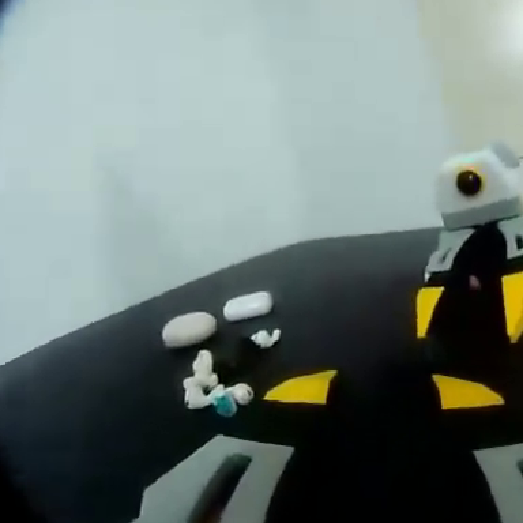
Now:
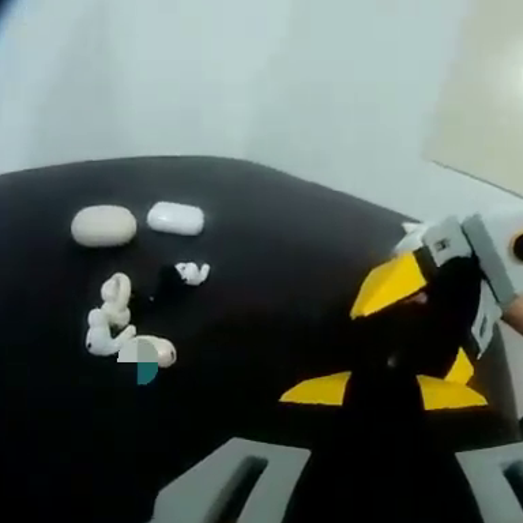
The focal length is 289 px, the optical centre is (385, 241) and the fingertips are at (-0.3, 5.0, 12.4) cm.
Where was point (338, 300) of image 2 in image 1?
[402, 324]
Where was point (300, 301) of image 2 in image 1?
[359, 331]
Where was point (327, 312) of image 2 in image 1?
[390, 337]
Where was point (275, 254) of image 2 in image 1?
[336, 303]
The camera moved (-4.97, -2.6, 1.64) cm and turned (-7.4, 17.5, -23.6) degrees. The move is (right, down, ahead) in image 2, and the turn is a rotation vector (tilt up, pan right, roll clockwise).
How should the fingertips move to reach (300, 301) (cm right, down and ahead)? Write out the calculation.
Same point in image 1: (359, 331)
Lens distortion: small
Without the rotation = (359, 331) rotated by (7.4, -17.5, 23.6) degrees = (239, 261)
Shift in x = 239 - 300 = -61 px
Pixels from centre = 239 - 385 = -146 px
Depth = (focal length · move right - pixels from centre · move ahead) / shift = (289 · (-4.97) - (-146) · 1.64) / (-61) = (-1436.33 - (-239.44)) / (-61) = -1196.89 / (-61) = 19.6 cm
Right of the camera ≈ -6.1 cm
Down from the camera ≈ 4.3 cm
Offset = (right, down, depth) - fingertips = (-6.1, 4.3, 19.6) - (-0.3, 5.0, 12.4) = (-5.8, -0.7, 7.2) cm
Between the fingers? no
